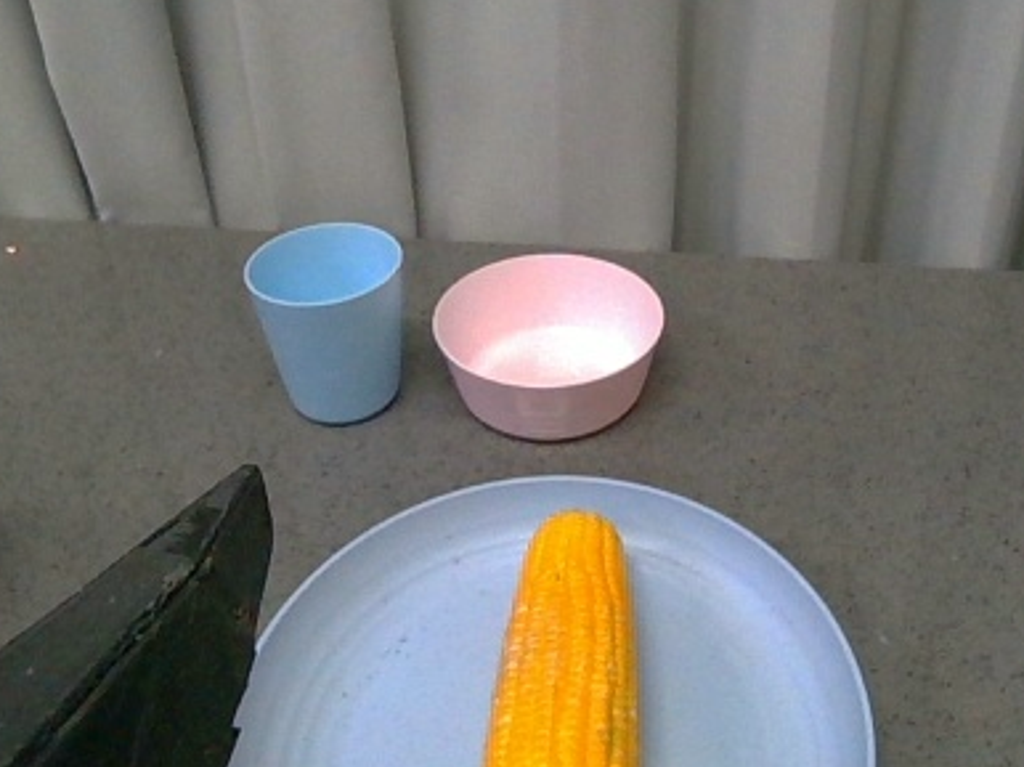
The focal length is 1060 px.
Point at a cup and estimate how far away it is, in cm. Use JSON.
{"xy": [327, 362], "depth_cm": 52.4}
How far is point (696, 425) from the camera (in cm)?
55.0
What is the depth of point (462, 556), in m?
0.451
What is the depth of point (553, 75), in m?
0.635
